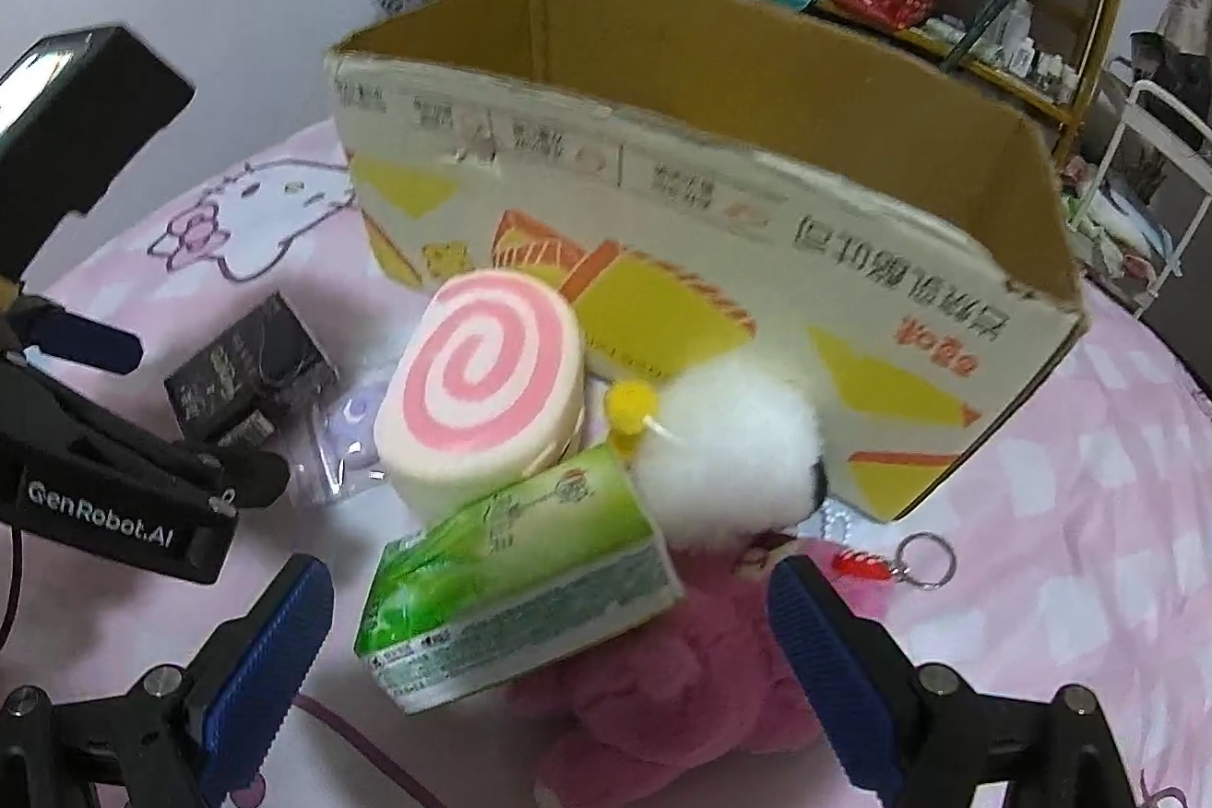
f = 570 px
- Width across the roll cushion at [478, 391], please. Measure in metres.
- Approximately 0.068 metres.
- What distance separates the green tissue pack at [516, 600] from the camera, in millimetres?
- The green tissue pack at [516, 600] sits about 116 millimetres away.
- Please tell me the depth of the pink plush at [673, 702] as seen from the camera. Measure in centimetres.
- The camera is 11.5 centimetres from the pink plush at [673, 702].
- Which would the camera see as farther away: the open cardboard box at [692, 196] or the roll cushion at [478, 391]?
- The roll cushion is further away.
